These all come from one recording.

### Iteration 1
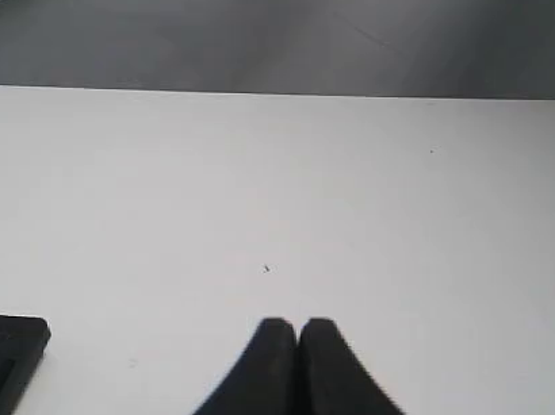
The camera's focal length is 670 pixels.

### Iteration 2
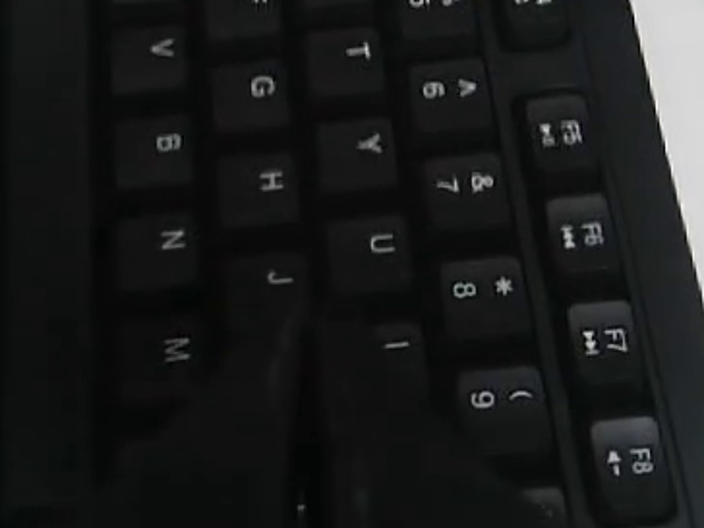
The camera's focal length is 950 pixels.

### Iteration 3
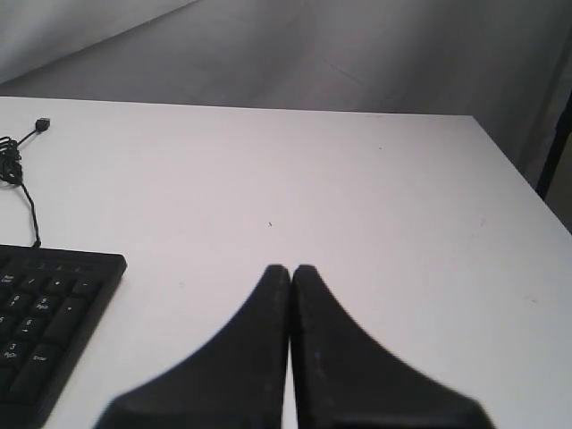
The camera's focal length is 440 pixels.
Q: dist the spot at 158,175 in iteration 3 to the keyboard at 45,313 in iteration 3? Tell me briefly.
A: Close to 0.217 metres.
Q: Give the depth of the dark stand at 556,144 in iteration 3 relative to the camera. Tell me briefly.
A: Somewhere near 0.866 metres.
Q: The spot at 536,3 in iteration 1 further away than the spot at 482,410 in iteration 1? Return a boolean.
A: True
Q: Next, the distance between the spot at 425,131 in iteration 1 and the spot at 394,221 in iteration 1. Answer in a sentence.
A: It's about 0.156 metres.
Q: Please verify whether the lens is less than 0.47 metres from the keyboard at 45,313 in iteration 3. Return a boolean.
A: True
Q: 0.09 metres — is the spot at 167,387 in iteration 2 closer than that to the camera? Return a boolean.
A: False
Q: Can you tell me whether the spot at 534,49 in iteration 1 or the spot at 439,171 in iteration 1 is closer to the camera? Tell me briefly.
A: Looks like the spot at 439,171 in iteration 1.
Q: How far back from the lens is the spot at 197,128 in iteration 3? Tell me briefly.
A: Close to 0.598 metres.
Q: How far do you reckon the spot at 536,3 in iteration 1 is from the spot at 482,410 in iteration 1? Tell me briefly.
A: Around 0.647 metres, point to point.
